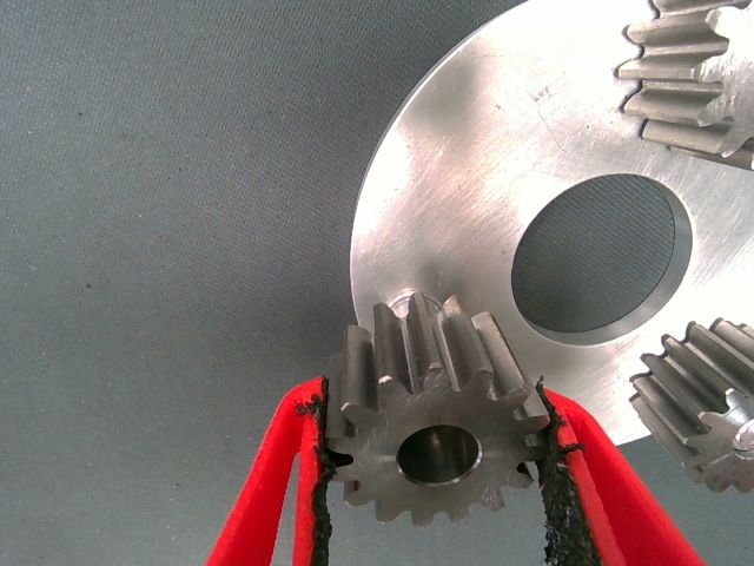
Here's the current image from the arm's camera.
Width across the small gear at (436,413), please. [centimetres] I'd estimate 3.6 cm.
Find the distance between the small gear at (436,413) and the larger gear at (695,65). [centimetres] Somewhere around 7.7 cm.
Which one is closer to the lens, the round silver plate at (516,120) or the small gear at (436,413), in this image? The small gear is the nearer one.
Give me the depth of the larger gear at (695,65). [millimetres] Somewhere near 81 mm.
